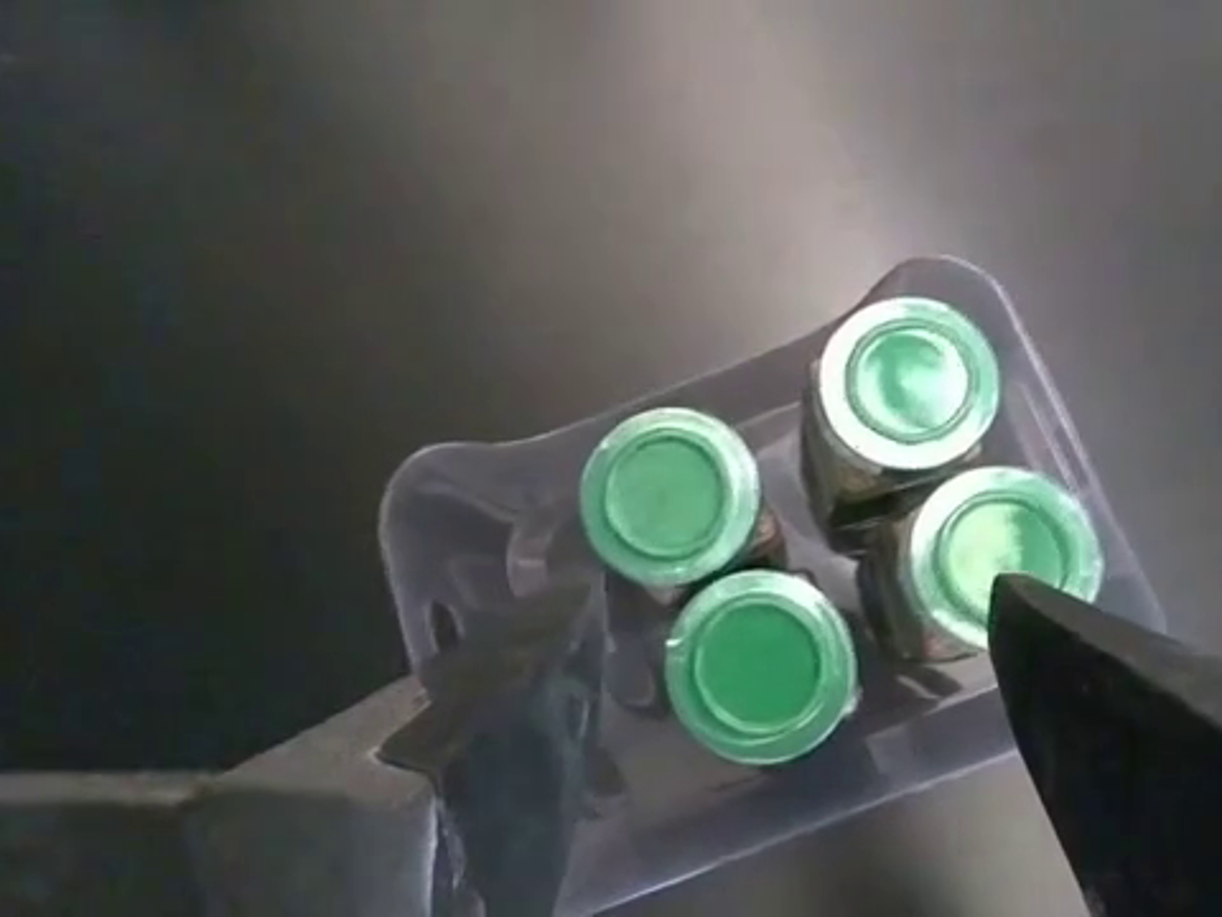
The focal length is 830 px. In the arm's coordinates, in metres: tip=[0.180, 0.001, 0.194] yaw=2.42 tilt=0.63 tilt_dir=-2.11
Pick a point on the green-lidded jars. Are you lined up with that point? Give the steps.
Green-lidded jars: pixel (759, 658)
Where the gripper would land if lowered straight down: (817, 636)
Gap right in the picture ≈ -0.013 m
Gap up in the picture ≈ -0.005 m
Picture right, in the arm's axes = (cos(yaw), sin(yaw)) = (cos(2.42), sin(2.42)) = (-0.751, 0.661)
Picture up, in the arm's axes = (-sin(yaw), cos(yaw)) = (-0.661, -0.751)
Move = gap right · picture right + gap up · picture up = -0.013 · (-0.751, 0.661) + (-0.005) · (-0.661, -0.751) = (0.013, -0.005) m
New position = tip + move = (0.180, 0.001) + (0.013, -0.005) = (0.193, -0.004) m
Distance to move = √(0.013² + (-0.005)²) = 0.014 m
Lined up (within 0.02 m)? 0.014 < 0.02, so yes
